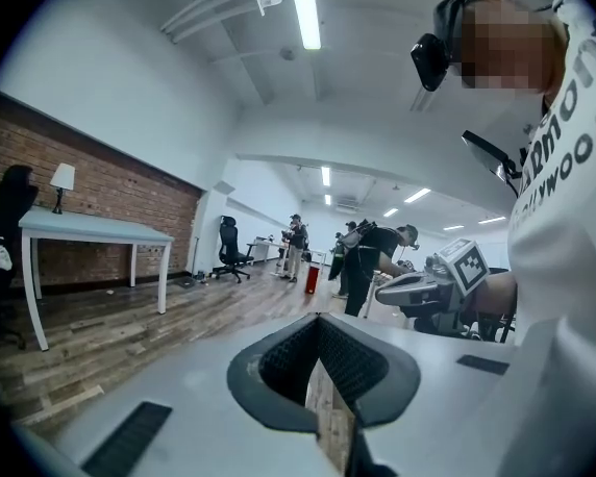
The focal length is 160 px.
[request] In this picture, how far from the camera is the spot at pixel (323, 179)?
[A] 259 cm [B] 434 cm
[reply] B
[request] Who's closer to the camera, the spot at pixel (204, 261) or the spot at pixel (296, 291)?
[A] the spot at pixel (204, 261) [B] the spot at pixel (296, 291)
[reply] A
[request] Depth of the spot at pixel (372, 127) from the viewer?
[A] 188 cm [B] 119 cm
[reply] A
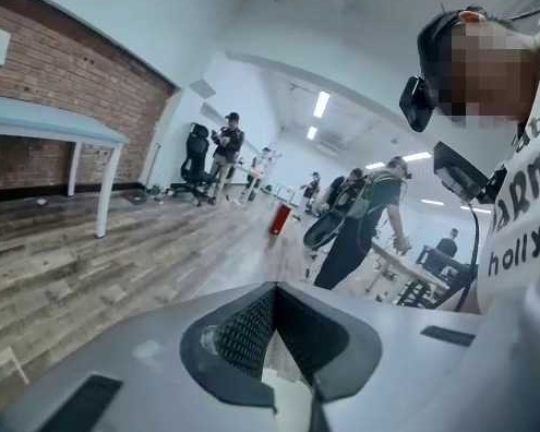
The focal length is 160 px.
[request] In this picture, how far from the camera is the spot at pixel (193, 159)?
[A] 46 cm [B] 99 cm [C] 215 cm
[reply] C
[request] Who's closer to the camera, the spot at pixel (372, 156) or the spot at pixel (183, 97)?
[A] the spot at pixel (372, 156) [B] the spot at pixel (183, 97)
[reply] B
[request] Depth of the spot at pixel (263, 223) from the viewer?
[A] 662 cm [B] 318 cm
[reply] B
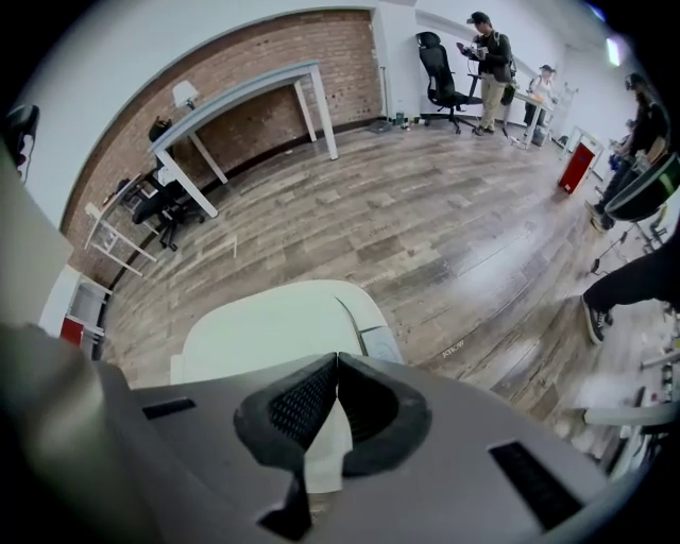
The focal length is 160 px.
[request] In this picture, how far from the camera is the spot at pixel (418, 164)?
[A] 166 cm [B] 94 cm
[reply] B
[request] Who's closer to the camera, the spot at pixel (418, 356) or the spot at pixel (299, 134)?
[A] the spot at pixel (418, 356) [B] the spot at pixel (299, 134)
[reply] A
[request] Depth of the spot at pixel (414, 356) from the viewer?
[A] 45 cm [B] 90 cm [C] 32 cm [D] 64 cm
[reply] A
